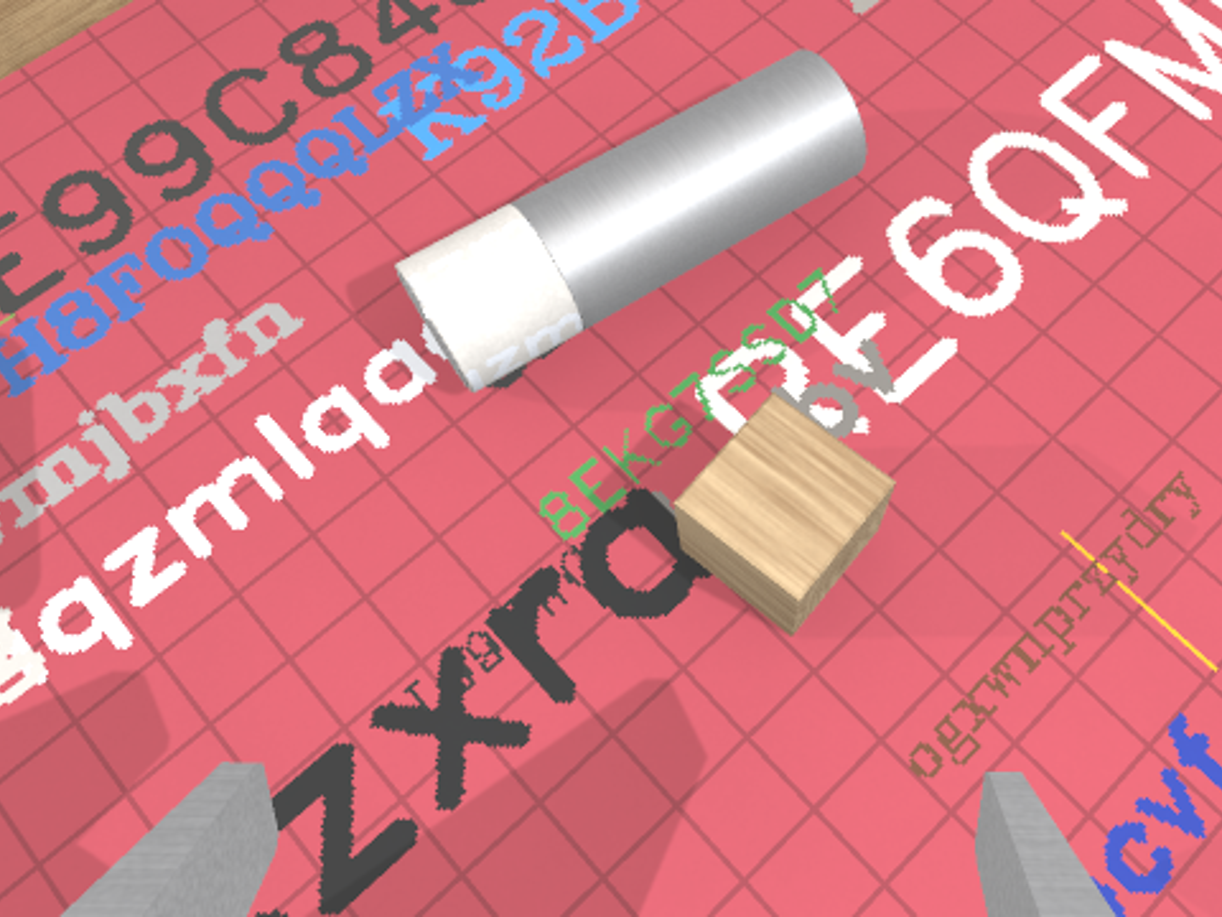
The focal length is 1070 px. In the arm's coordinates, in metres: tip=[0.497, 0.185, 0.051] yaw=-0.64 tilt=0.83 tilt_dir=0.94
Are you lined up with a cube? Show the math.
Cube: at (782, 513)
Where the gripper would land if lowered straight down: (659, 832)
Gap right in the picture ≈ 0.015 m
Gap up in the picture ≈ 0.037 m
Picture right, in the arm's axes = (cos(yaw), sin(yaw)) = (cos(-0.64), sin(-0.64)) = (0.802, -0.597)
Picture up, in the arm's axes = (-sin(yaw), cos(yaw)) = (0.597, 0.802)
Move = gap right × picture right + gap up × picture up = 0.015 × (0.802, -0.597) + 0.037 × (0.597, 0.802) = (0.034, 0.021) m
Goal = tip + move = (0.497, 0.185) + (0.034, 0.021) = (0.531, 0.206) m
Distance to move = √(0.034² + 0.021²) = 0.040 m
Lined up (within 0.02 m)? 0.040 ≥ 0.02, so no
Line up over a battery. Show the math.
Battery: at (635, 217)
Where the gripper would land if lowered straight down: (659, 832)
Gap right in the picture ≈ -0.005 m
Gap up in the picture ≈ 0.081 m
Picture right, in the arm's axes = (cos(yaw), sin(yaw)) = (cos(-0.64), sin(-0.64)) = (0.802, -0.597)
Picture up, in the arm's axes = (-sin(yaw), cos(yaw)) = (0.597, 0.802)
Move = gap right × picture right + gap up × picture up = -0.005 × (0.802, -0.597) + 0.081 × (0.597, 0.802) = (0.044, 0.068) m
Goal = tip + move = (0.497, 0.185) + (0.044, 0.068) = (0.541, 0.253) m
Distance to move = √(0.044² + 0.068²) = 0.081 m
Lined up before the move (within 0.02 m)? 0.081 ≥ 0.02, so no
